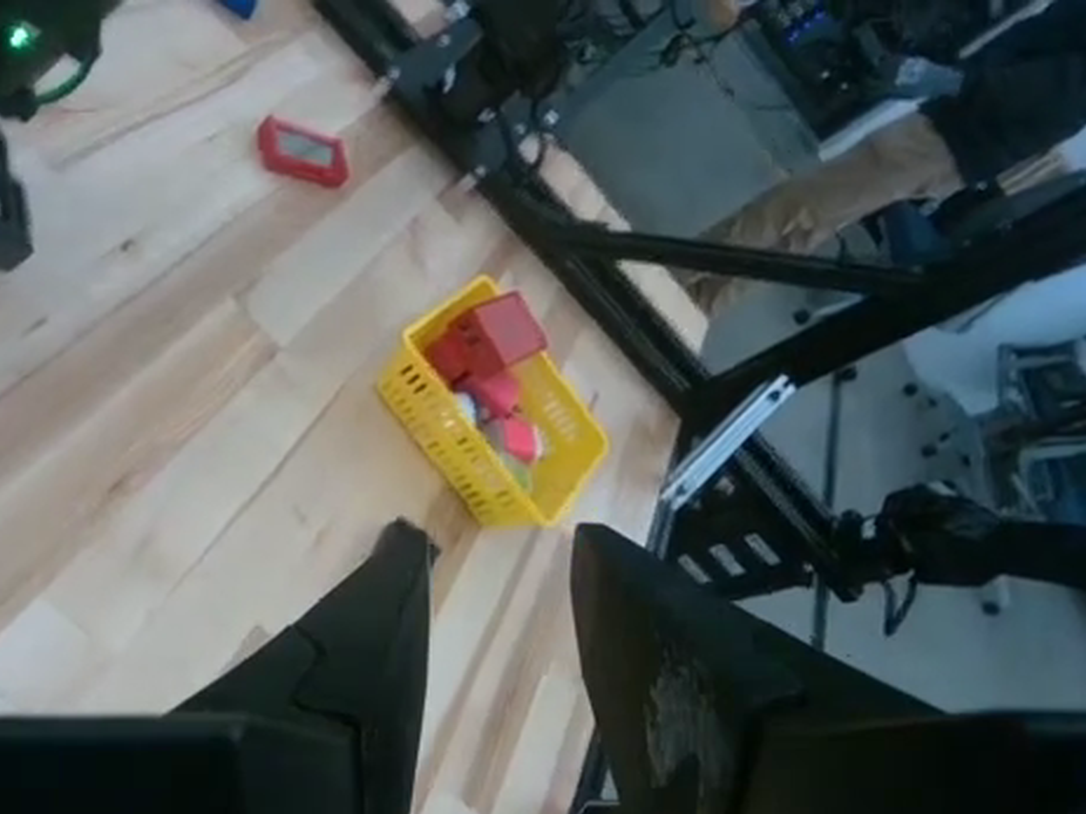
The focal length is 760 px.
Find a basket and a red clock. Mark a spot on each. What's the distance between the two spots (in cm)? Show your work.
Basket: at (416, 395), depth: about 48.5 cm
Red clock: at (301, 153), depth: about 54.6 cm
Difference in the image plane: about 19.6 cm
Depth difference = 54.6 - 48.5 = 6.1 cm
Straight-line distance = sqrt(difference in the image plane^2 + depth difference^2) = sqrt(19.6^2 + 6.1^2) = 20.5 cm
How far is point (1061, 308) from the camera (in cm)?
353.4
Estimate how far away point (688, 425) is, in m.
0.744
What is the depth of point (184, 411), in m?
0.414
